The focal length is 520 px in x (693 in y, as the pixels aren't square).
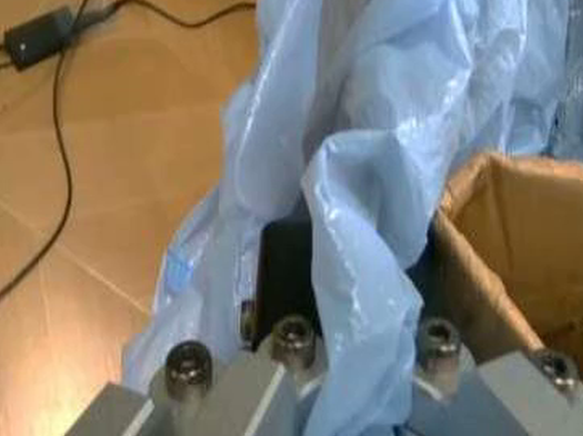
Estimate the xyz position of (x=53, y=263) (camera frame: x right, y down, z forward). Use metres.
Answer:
(-0.393, 0.056, 0.866)

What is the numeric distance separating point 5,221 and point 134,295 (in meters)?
0.227

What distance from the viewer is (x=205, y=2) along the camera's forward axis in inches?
44.79

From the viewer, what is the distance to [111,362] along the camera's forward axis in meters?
0.849

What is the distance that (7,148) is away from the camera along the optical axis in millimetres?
893

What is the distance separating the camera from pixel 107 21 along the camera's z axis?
1.036 m

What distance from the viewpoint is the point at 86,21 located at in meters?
1.010

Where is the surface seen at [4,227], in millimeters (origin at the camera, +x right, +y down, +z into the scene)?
(-470, 12, 853)

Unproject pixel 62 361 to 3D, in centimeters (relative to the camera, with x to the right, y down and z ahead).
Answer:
(-36.2, 17.0, 82.6)

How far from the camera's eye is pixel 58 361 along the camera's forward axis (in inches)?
32.44

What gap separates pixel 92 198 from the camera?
3.021ft

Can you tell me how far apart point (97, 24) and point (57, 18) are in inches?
3.19

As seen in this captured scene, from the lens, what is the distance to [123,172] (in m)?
0.954

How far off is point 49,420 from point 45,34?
0.513 metres

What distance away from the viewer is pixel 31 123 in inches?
36.23

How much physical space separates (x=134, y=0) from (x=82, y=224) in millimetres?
389
